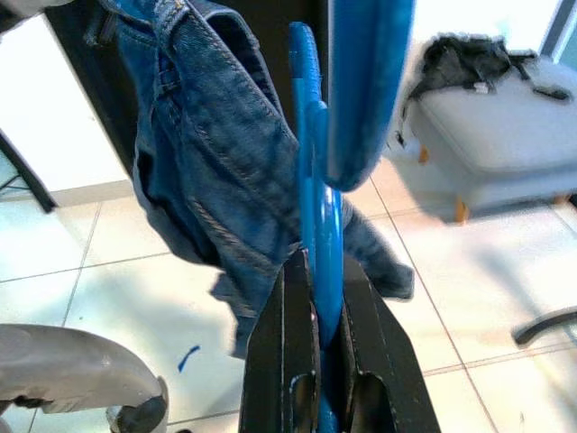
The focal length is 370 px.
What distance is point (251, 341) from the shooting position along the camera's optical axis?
0.235 ft

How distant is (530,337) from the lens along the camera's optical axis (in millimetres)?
858

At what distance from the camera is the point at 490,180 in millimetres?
927

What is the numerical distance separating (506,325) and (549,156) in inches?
17.27

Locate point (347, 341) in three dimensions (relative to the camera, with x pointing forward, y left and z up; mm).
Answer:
(69, -11, -25)

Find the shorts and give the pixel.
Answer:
(216, 162)

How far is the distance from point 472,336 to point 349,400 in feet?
3.28

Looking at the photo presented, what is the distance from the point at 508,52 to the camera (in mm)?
1071

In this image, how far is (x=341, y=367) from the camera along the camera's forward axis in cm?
7.0

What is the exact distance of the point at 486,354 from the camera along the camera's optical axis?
876 mm

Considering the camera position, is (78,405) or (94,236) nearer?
(78,405)

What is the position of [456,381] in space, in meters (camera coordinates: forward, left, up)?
(0.843, -0.399, -0.409)

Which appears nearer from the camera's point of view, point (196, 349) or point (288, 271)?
point (288, 271)

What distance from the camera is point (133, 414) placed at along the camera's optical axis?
20.89 inches

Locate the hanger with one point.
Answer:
[315,225]

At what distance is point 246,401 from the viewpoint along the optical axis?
0.06 metres

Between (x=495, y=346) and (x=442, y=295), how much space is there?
17.1 cm

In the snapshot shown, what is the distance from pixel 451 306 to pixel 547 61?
830 mm

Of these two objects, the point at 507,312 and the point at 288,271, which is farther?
the point at 507,312
